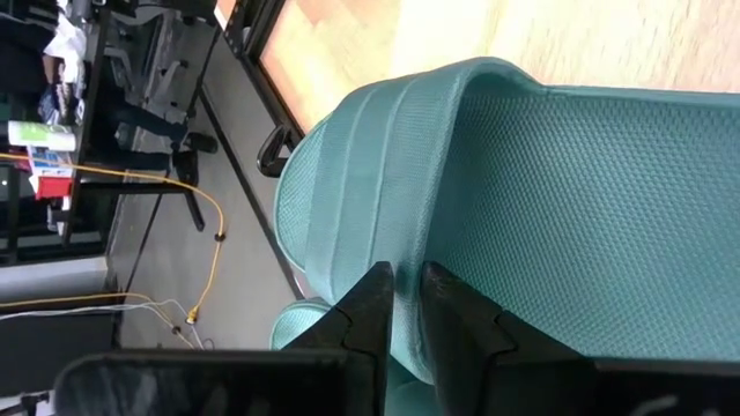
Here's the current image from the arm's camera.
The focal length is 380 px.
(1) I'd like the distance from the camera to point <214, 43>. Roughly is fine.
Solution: That's 266 cm.
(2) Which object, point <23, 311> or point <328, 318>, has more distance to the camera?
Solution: My answer is point <23, 311>.
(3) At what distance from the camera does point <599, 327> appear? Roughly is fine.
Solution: I'd say 12 cm.
